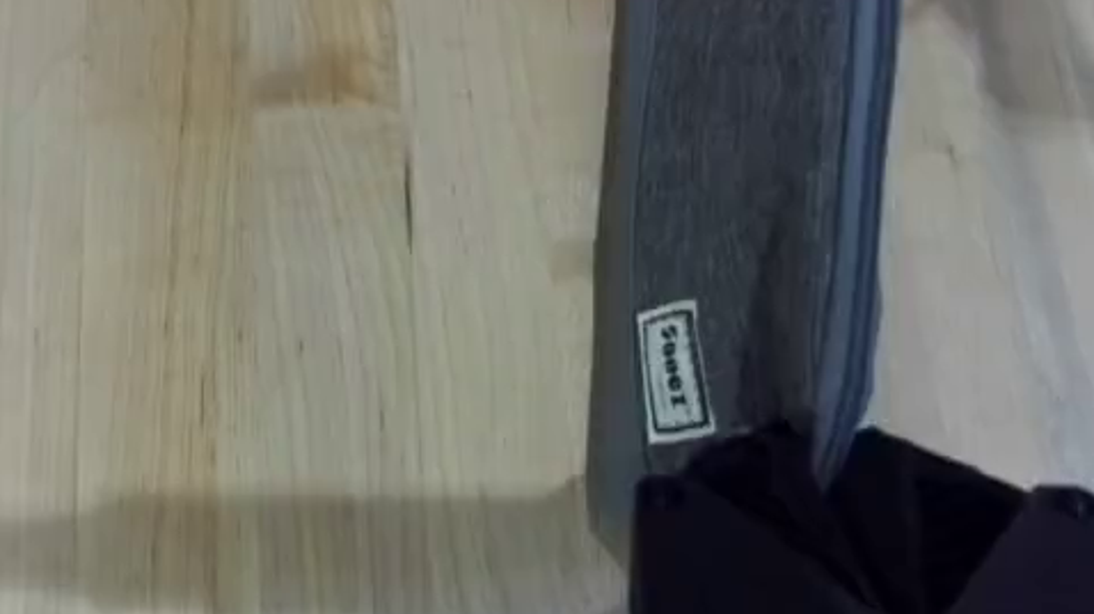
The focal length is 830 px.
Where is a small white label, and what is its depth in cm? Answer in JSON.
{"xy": [678, 408], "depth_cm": 23.1}
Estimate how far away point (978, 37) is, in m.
0.347
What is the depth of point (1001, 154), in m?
0.335
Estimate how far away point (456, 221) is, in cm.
26.8
